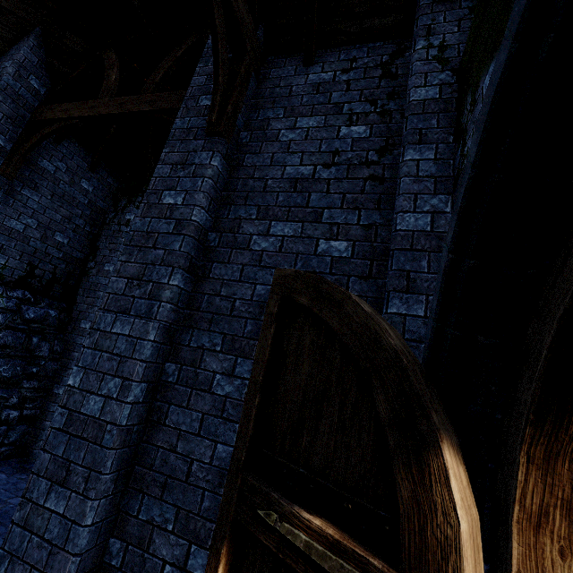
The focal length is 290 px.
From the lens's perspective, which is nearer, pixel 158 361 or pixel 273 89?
pixel 158 361

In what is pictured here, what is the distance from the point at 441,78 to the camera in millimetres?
2902

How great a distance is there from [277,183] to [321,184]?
21.1 inches

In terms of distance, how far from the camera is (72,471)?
8.10 feet

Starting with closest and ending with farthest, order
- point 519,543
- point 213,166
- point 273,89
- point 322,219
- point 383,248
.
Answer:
point 519,543 < point 383,248 < point 322,219 < point 213,166 < point 273,89

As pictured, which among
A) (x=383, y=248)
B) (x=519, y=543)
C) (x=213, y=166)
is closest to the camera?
(x=519, y=543)

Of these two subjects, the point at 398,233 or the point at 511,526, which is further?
the point at 398,233

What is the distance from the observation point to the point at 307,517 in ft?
4.48

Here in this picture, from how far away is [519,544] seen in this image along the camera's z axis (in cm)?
103

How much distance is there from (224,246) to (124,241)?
5587 millimetres

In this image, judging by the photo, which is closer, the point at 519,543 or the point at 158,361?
the point at 519,543

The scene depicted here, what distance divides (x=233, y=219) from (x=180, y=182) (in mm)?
758

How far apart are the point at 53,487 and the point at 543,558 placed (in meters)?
3.34

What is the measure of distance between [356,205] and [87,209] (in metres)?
7.64

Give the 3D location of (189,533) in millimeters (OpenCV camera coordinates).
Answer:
(-799, 2028, 2355)

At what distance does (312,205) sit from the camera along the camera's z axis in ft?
10.3

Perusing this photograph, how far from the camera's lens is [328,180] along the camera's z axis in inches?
125

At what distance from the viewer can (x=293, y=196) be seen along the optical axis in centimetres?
323

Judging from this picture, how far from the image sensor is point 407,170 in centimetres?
265

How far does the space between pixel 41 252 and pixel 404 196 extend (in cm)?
790

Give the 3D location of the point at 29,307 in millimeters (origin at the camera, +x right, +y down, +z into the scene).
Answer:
(-5631, 462, 6289)

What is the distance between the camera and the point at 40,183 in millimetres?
6488

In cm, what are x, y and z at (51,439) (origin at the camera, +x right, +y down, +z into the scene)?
(-215, 140, 262)
